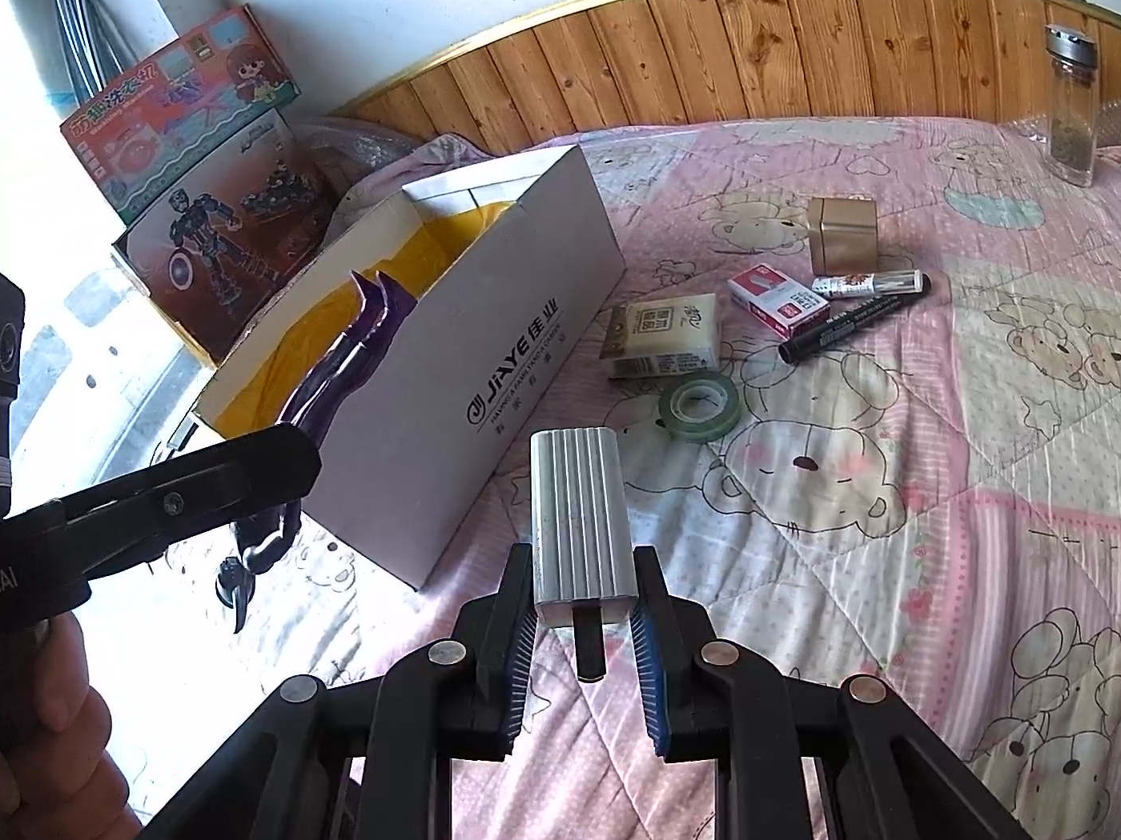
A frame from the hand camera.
Query: Nudging the thin white tube so it sits further from the image's vertical centre line means moving it which way, right or left? Return JSON.
Result: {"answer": "right"}
Query: Which direction, left or right as seen in the image, should the thin white tube be nudged to get it closer to the silver ribbed metal block located at [576, 521]? Return JSON.
Result: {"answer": "left"}
Query: With fake shallow focus locked on the nearest part of the scene, which of the silver ribbed metal block located at [576, 521] or the thin white tube would look crisper? Return JSON.
Result: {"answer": "the silver ribbed metal block"}
Query: If this scene were split into depth-ordered layers for compositing, would the layer for the silver ribbed metal block located at [576, 521] sit below the layer for the beige paper tissue pack? Return JSON.
Result: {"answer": "no"}
